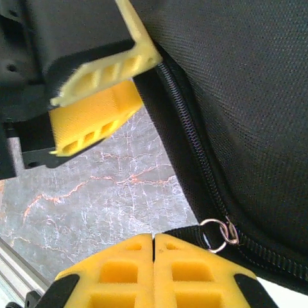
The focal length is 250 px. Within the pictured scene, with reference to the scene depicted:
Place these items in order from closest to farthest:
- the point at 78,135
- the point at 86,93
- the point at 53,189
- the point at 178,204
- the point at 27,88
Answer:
1. the point at 27,88
2. the point at 86,93
3. the point at 78,135
4. the point at 178,204
5. the point at 53,189

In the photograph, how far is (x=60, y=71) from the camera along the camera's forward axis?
0.080 metres

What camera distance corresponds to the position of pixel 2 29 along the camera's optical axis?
0.085 meters

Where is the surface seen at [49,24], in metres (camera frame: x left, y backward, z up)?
(0.034, -0.080, 0.042)

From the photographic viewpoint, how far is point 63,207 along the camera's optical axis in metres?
0.357

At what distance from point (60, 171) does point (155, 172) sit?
17.6 centimetres

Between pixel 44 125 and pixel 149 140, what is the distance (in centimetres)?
15.2

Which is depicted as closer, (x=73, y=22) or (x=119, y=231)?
(x=73, y=22)

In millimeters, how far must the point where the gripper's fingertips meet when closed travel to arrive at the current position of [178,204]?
148

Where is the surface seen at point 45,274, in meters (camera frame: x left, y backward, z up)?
(0.163, -0.378, -0.182)

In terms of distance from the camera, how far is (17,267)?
43.4cm

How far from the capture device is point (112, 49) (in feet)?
0.291

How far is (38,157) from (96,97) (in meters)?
0.044

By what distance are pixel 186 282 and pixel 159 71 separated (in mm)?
88

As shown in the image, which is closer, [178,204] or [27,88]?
[27,88]

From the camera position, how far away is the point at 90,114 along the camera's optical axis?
132 millimetres

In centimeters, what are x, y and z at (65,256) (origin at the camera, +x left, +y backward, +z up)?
(12.4, -35.0, -14.3)

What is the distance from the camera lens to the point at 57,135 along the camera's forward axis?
122 millimetres

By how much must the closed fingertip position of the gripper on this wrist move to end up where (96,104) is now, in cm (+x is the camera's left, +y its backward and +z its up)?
(3.2, -4.2, 6.1)

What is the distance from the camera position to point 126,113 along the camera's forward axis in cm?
14.5

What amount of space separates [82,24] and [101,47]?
0.011 m

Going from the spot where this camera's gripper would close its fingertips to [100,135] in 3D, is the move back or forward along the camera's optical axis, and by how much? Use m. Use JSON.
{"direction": "forward", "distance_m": 0.052}

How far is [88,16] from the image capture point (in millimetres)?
89

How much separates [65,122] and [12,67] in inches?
2.01

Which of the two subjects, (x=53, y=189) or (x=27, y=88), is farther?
(x=53, y=189)

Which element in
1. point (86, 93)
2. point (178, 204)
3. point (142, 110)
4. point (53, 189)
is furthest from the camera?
point (53, 189)

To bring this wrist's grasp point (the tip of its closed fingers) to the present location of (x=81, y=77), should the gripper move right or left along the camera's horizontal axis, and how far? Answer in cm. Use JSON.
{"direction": "left", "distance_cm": 2.8}
